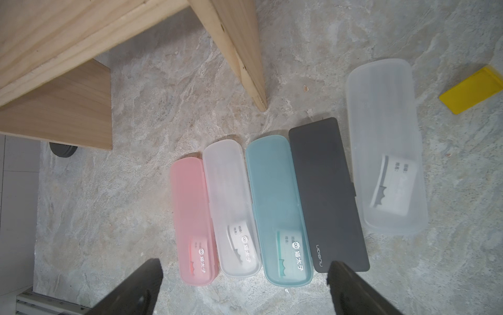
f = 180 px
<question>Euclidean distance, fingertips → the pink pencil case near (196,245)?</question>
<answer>My estimate: 27.2 cm.</answer>
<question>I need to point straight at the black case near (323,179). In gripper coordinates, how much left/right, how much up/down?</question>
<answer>In the gripper's own frame, pointing the fingers straight at the black case near (323,179) calls for a shift of 11.4 cm right and 4.1 cm down.</answer>
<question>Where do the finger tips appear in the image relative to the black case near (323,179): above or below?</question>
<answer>In the image, the finger tips are below the black case near (323,179).</answer>
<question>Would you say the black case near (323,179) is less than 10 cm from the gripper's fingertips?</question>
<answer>No</answer>
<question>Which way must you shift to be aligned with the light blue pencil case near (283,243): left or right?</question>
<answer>Hmm, right.</answer>
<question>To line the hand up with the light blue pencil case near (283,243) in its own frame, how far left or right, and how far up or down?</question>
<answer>It's 6.1 cm right and 13.4 cm down in the gripper's frame.</answer>
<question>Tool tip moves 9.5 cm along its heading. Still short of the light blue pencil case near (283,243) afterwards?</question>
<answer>Yes</answer>
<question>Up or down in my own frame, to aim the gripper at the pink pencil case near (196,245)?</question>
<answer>For pointing at the pink pencil case near (196,245), the required vertical shift in the end effector's frame is down.</answer>
